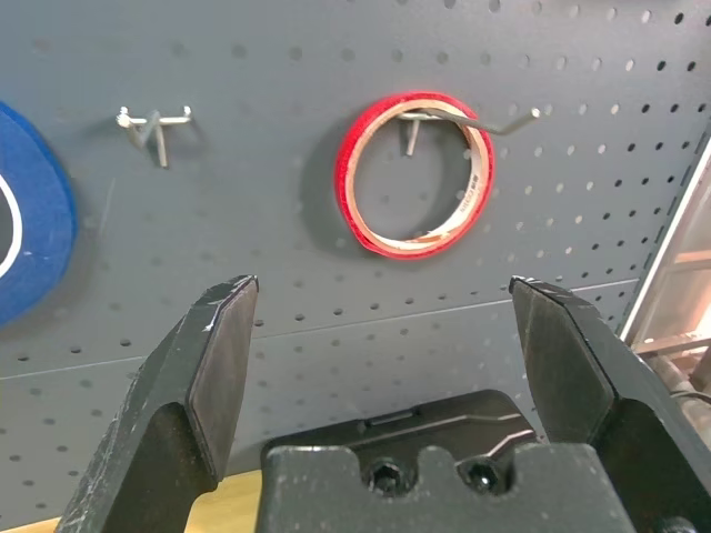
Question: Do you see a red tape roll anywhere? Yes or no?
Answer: Yes.

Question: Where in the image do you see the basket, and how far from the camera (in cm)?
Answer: No basket in this image.

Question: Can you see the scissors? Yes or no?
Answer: No.

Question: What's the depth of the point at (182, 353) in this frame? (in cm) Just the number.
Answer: 8.4

